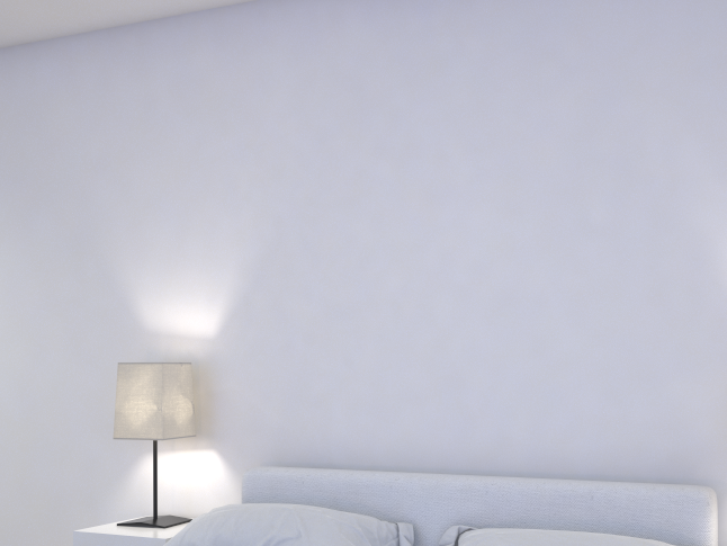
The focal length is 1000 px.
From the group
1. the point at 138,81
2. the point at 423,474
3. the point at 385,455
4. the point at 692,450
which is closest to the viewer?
the point at 692,450

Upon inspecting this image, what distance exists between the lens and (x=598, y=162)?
10.2 feet

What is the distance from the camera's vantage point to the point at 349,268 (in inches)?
137

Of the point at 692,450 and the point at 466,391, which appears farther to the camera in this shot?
the point at 466,391

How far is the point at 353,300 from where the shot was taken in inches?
137

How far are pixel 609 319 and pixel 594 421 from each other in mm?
321

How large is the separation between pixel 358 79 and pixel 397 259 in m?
0.65

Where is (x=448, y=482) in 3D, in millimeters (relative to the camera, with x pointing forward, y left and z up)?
(3070, -265, -655)

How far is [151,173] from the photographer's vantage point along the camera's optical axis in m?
3.93

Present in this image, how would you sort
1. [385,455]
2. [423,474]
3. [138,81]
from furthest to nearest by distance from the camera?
[138,81], [385,455], [423,474]

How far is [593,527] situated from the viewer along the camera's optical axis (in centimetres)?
283

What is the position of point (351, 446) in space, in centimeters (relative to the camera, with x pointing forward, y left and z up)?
(343, 4, -60)

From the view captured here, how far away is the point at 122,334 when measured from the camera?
3.94m

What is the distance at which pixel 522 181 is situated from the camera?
3.21 meters

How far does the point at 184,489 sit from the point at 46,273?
1089 mm

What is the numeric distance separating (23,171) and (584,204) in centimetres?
239

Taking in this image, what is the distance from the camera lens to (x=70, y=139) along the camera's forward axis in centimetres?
414

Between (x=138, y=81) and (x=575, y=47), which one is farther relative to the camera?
(x=138, y=81)

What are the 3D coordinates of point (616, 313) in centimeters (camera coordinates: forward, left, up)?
(303, -78, -12)

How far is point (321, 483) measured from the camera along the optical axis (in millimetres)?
3277

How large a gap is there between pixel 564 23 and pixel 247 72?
1201 mm

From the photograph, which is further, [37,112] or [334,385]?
[37,112]

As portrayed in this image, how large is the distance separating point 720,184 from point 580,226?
439mm
